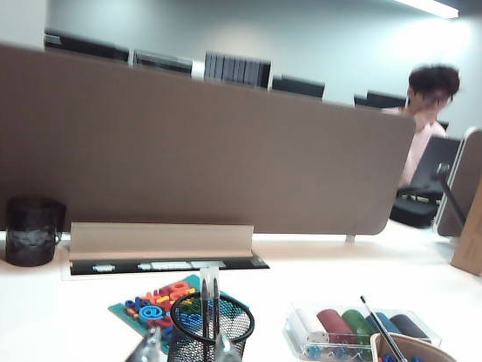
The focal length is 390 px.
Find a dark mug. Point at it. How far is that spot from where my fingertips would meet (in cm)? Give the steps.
Where the fingertips would meet: at (186, 349), depth: about 9.5 cm
Dark mug: at (30, 231), depth: about 63.0 cm
Forward = object depth - fingertip depth = 63.0 - 9.5 = 53.5 cm
Right of the fingertips: about -29.9 cm
Down from the fingertips: about 2.7 cm
Straight-line distance = sqrt(forward^2 + right^2 + down^2) = sqrt(53.5^2 + (-29.9)^2 + 2.7^2) = 61.3 cm
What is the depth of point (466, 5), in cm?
479.3
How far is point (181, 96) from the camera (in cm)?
73.6
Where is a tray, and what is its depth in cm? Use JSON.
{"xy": [436, 358], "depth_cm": 52.0}
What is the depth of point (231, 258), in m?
0.806
